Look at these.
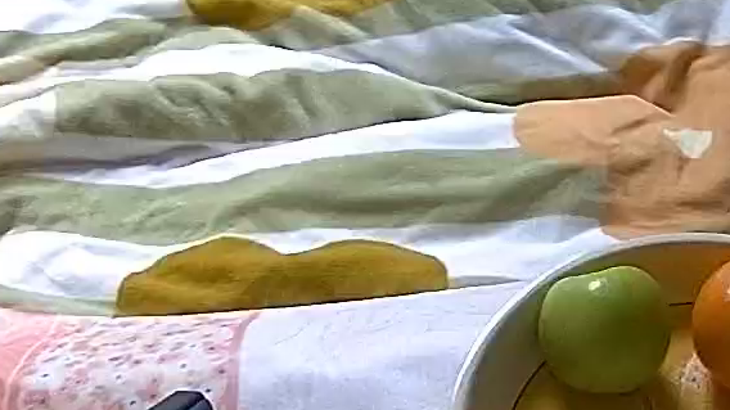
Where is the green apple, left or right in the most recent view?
right

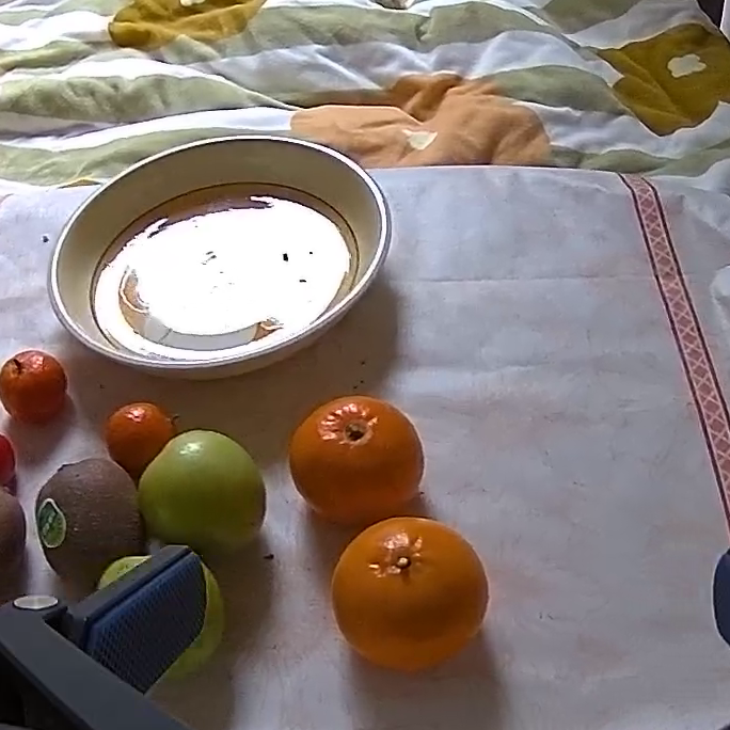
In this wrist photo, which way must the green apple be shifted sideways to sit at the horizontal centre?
right

